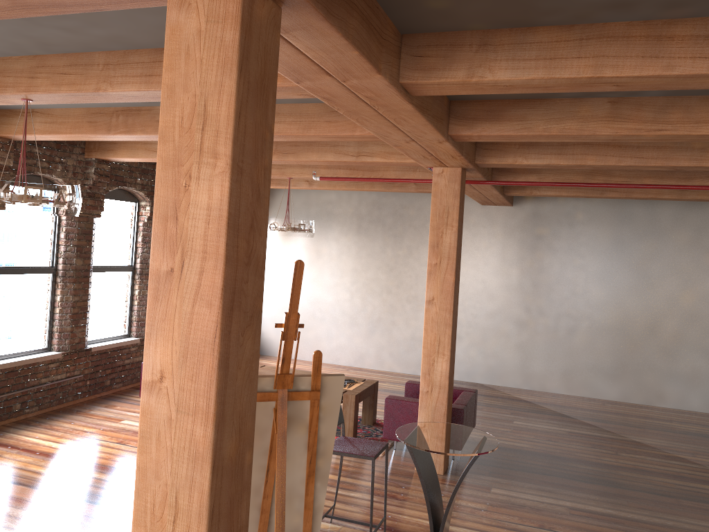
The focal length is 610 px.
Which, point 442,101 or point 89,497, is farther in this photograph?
point 89,497

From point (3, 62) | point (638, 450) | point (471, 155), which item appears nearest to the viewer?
point (3, 62)

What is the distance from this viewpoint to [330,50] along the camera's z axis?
2.73 meters

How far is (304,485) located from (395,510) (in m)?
2.33

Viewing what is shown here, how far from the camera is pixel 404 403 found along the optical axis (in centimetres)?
661

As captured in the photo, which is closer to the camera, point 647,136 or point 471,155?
point 647,136

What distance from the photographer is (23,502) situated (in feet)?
16.2

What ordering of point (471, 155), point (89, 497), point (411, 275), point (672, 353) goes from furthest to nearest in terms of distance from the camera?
1. point (411, 275)
2. point (672, 353)
3. point (471, 155)
4. point (89, 497)

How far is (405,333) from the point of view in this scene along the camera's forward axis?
36.3ft

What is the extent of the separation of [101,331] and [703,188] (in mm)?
7583

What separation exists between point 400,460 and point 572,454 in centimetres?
210

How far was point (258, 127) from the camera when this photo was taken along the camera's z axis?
2147 mm

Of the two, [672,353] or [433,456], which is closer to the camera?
[433,456]

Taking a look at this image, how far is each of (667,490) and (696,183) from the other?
3.25 meters

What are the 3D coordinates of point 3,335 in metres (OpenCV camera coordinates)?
(-3.99, 1.12, 6.99)

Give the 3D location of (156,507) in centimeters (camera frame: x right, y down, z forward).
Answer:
(-66, 89, 203)

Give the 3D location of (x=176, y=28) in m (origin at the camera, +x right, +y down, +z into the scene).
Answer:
(-0.60, -0.71, 2.07)

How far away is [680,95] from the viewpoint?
13.8 ft

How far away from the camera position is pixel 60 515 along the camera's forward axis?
4.74 metres

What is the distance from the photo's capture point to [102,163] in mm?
7779

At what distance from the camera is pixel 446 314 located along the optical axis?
6.15 m

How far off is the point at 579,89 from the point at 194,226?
2.24 metres

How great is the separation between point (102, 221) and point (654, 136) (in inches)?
272
